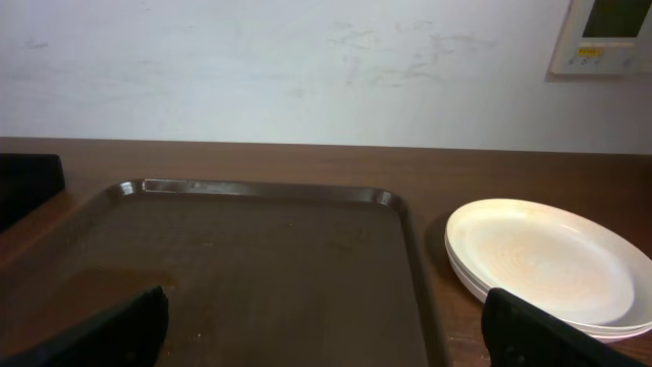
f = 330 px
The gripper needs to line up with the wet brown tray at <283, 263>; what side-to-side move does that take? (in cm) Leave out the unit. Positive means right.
-4.3
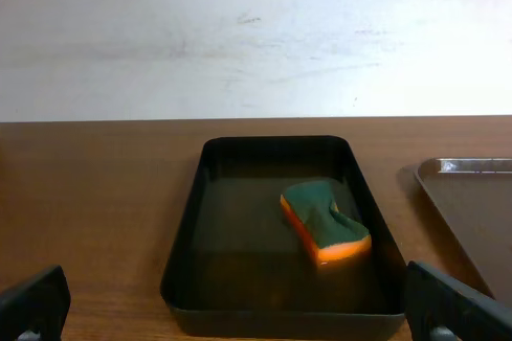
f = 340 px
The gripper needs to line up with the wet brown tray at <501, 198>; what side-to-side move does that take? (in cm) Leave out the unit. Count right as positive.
30.3
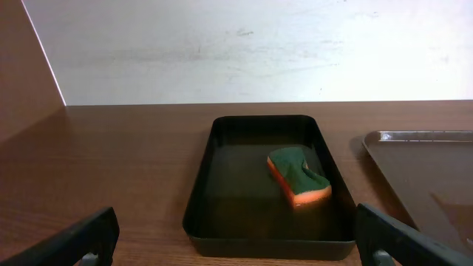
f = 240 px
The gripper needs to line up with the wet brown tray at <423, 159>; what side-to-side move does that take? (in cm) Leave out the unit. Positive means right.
30.3
